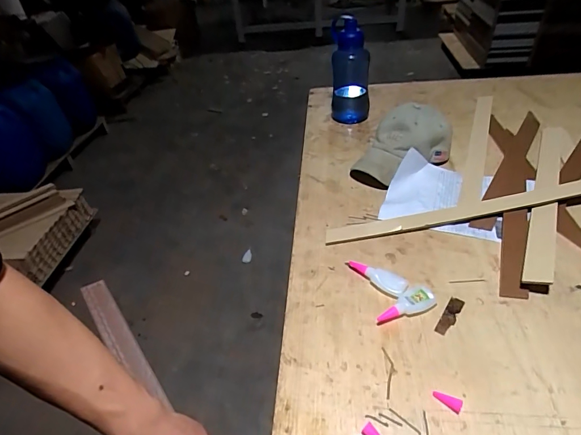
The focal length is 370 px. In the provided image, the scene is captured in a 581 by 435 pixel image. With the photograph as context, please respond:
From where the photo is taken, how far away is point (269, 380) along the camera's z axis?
134.0 cm

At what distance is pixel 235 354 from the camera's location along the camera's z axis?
1427 mm

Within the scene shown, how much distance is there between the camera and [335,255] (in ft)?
2.24

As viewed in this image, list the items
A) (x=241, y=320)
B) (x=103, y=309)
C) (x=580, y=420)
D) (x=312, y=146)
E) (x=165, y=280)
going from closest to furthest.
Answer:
1. (x=580, y=420)
2. (x=103, y=309)
3. (x=312, y=146)
4. (x=241, y=320)
5. (x=165, y=280)

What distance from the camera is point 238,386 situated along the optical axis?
52.69 inches

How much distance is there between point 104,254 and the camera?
1.89 metres

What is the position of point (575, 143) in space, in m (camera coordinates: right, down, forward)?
(0.667, -0.173, 0.863)

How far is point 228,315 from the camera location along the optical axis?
1625 mm

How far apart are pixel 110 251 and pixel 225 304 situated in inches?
27.95

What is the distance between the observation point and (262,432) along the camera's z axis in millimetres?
1231

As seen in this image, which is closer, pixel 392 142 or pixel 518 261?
pixel 518 261

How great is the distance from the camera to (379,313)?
1.856ft

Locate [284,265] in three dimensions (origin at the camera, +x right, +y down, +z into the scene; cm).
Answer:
(-2.9, 23.4, 178.1)

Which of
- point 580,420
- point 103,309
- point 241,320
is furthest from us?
point 241,320

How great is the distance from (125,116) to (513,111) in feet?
7.88

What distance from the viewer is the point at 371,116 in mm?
1123

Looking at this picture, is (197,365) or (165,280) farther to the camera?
(165,280)

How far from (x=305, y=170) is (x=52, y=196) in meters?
1.44

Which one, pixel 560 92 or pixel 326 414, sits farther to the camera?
pixel 560 92

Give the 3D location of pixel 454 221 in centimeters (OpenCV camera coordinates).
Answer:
(31.4, 0.8, 70.7)

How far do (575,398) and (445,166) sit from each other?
1.768 feet

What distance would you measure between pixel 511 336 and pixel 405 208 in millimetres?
297
